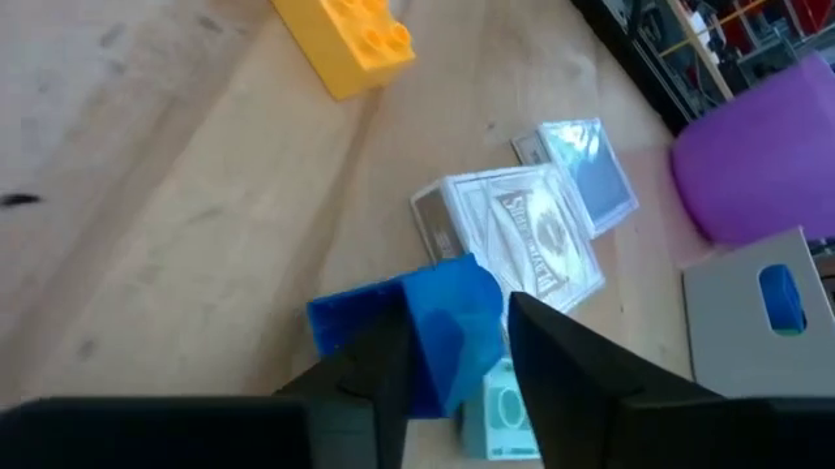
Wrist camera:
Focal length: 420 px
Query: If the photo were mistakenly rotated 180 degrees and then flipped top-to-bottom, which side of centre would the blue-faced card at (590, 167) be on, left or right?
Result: left
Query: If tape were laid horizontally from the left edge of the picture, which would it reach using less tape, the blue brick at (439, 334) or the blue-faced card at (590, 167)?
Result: the blue brick
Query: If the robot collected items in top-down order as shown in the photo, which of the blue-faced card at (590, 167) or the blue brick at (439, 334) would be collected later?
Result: the blue brick
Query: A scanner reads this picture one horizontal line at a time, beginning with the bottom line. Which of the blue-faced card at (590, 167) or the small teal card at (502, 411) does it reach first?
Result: the small teal card
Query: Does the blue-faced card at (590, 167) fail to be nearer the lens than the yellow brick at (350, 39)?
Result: yes
